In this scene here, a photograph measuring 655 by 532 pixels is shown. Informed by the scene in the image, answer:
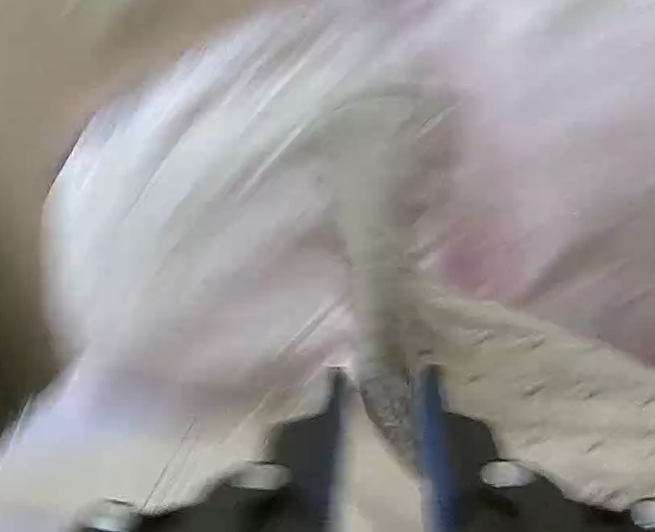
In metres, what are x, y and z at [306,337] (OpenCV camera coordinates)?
(-0.014, 0.047, 0.322)

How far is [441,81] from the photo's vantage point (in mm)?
283

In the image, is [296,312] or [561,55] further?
[296,312]

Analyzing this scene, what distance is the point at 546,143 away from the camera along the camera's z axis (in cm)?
24.3

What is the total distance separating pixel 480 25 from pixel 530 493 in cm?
27.2

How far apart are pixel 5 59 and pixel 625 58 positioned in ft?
2.620

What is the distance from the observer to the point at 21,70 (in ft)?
1.961

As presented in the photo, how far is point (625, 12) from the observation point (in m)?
0.196

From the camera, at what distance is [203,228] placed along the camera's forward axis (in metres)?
0.351

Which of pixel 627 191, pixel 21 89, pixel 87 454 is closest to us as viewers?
pixel 627 191

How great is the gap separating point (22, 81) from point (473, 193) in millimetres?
684

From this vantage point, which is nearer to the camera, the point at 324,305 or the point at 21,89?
the point at 324,305

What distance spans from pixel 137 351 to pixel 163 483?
0.119 m

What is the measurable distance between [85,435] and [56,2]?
53.9cm

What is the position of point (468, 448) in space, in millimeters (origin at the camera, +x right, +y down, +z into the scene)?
(25, 34, 84)

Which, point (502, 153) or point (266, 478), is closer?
point (266, 478)

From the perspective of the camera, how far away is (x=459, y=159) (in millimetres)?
289

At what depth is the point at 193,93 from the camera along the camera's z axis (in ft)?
1.208

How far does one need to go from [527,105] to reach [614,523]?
23.6cm

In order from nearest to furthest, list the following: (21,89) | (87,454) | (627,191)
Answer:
(627,191)
(87,454)
(21,89)

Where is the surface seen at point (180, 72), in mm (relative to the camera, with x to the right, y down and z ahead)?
(-126, -162, 382)

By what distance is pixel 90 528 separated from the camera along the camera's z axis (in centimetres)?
6.7

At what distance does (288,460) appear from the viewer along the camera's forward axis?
88 millimetres
